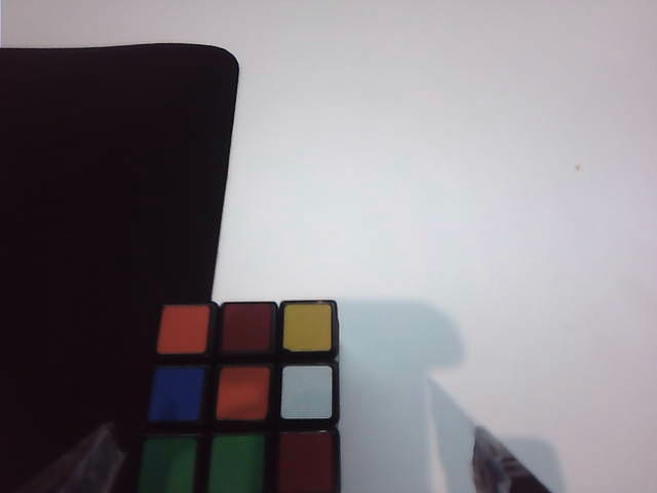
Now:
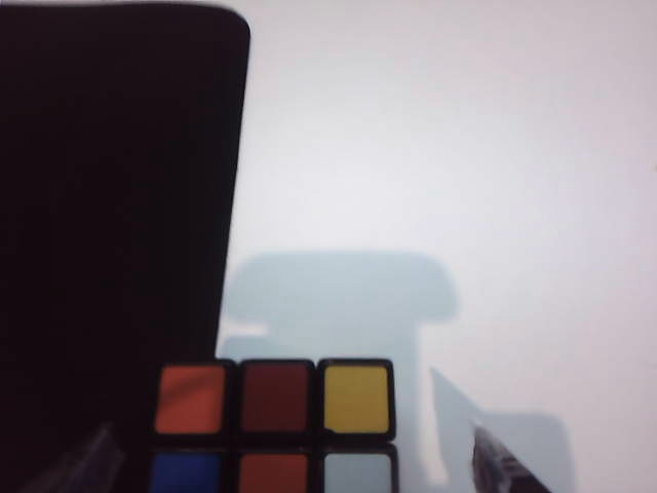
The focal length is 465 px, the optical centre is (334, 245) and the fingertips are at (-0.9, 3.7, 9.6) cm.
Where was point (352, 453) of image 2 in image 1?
[304, 365]
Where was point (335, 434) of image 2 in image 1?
[291, 352]
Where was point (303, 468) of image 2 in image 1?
[267, 376]
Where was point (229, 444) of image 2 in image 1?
[211, 361]
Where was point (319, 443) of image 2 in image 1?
[280, 357]
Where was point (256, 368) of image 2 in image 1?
[233, 307]
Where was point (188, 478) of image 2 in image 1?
[180, 385]
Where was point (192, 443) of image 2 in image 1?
[184, 361]
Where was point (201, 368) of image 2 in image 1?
[192, 308]
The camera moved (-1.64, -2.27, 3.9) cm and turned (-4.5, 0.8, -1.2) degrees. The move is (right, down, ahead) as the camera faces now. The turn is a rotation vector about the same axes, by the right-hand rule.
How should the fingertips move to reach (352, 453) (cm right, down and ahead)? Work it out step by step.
Same point in image 1: (304, 365)
Lens distortion: small
With the camera's turn undone = (304, 365) rotated by (4.5, -0.8, 1.2) degrees = (296, 326)
Shift in y = 326 - 453 = -127 px
Pixels from centre = 326 - 245 = 81 px
Depth = (focal length * move down - pixels from centre * move ahead) / shift = (465 * (-2.27) - 81 * 3.9) / (-127) = (-1055.55 - 315.9) / (-127) = -1371.45 / (-127) = 10.8 cm
Right of the camera = (x - centre x) * depth / focal length = (352 - 334) * 10.8 / 465 = 0.4 cm
Down from the camera = (y - centre y) * depth / focal length = (453 - 245) * 10.8 / 465 = 4.8 cm
From the fingertips = (right, down, depth) - fingertips = (0.4, 4.8, 10.8) - (-0.9, 3.7, 9.6) = (1.3, 1.1, 1.2) cm
Between the fingers? maybe
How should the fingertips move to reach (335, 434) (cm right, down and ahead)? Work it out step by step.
Same point in image 1: (291, 352)
Lens distortion: small
With the camera's turn undone = (291, 352) rotated by (4.5, -0.8, 1.2) degrees = (283, 313)
Shift in y = 313 - 434 = -121 px
Pixels from centre = 313 - 245 = 68 px
Depth = (focal length * move down - pixels from centre * move ahead) / shift = (465 * (-2.27) - 68 * 3.9) / (-121) = (-1055.55 - 265.2) / (-121) = -1320.75 / (-121) = 10.9 cm
Right of the camera = (x - centre x) * depth / focal length = (335 - 334) * 10.9 / 465 = 0.0 cm
Down from the camera = (y - centre y) * depth / focal length = (434 - 245) * 10.9 / 465 = 4.4 cm
From the fingertips = (right, down, depth) - fingertips = (0.0, 4.4, 10.9) - (-0.9, 3.7, 9.6) = (0.9, 0.7, 1.3) cm
Between the fingers? maybe
